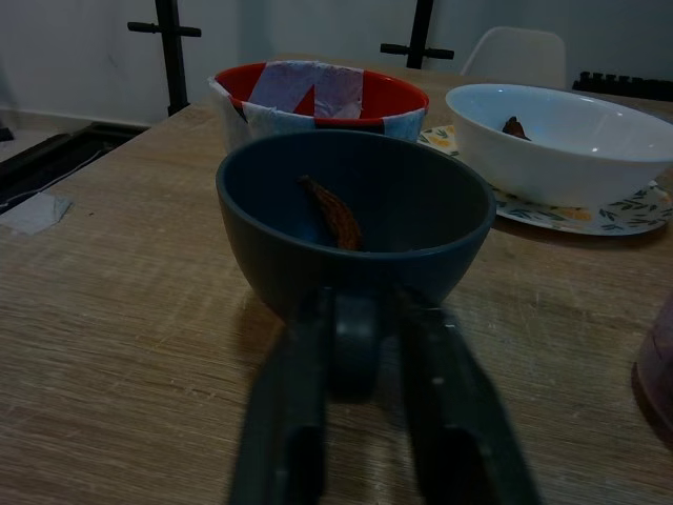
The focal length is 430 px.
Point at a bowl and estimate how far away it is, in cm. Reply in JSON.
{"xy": [288, 258], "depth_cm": 10.9}
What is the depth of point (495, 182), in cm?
27.1
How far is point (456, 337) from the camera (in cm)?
8.0
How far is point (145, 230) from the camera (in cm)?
23.3
